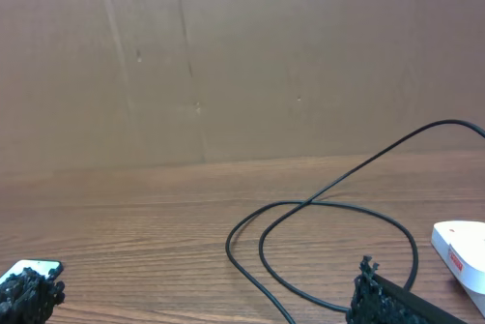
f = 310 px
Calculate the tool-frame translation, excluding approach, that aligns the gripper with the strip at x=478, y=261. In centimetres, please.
right 22.4 and down 10.1
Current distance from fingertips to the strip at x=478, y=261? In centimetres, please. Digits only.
27.8
